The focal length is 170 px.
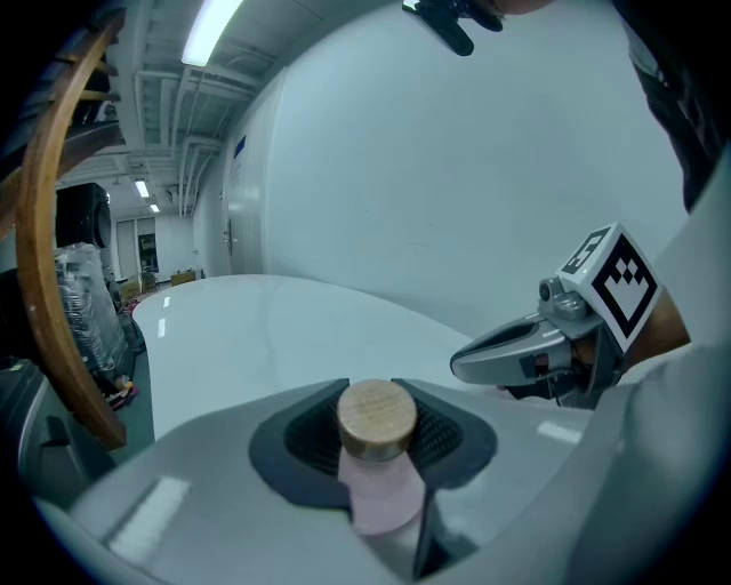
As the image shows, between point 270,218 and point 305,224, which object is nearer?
point 305,224

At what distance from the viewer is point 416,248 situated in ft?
1.36

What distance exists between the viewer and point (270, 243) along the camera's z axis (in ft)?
2.65

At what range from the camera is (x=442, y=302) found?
0.40m

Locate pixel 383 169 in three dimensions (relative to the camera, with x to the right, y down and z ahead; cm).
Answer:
(3.9, -34.7, 41.0)

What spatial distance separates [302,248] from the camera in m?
0.67

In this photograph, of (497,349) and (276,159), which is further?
(276,159)

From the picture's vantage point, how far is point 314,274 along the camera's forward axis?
25.65 inches

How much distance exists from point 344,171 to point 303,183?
0.720 ft

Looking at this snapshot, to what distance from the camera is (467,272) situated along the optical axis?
1.174 feet

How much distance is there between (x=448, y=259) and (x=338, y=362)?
0.32m

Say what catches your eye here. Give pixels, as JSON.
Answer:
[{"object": "small bottle", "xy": [377, 422]}]

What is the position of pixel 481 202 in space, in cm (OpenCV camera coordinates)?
(24.2, -20.1, 30.7)

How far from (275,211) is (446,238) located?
30.61 inches

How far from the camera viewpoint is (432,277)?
0.41 meters

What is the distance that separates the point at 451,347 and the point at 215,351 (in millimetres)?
391

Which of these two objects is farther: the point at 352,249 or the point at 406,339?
the point at 352,249

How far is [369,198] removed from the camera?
1.490ft
